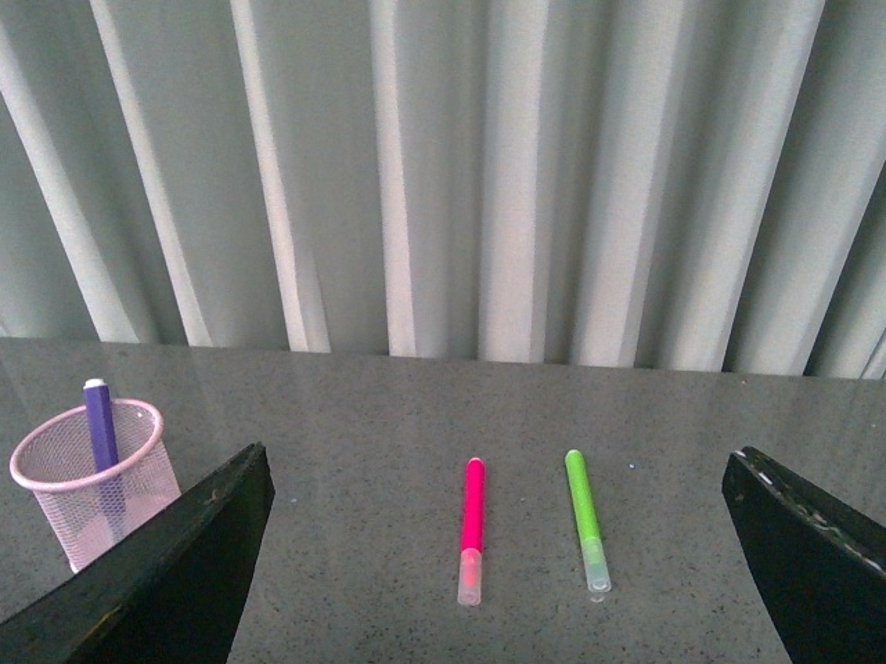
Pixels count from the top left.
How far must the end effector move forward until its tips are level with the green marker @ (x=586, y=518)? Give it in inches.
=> The green marker @ (x=586, y=518): 8.7 inches.
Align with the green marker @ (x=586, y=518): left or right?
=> Right.
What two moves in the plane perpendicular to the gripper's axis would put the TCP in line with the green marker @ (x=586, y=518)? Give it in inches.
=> Shift 4.0 inches to the right and 10.3 inches down.
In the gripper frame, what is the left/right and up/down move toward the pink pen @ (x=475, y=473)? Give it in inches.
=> To center the pink pen @ (x=475, y=473) on the tool axis, the gripper moves 0.7 inches to the right and 10.3 inches down.
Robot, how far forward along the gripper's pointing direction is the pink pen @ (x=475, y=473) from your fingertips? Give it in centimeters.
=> I'd say 27.1 centimeters.
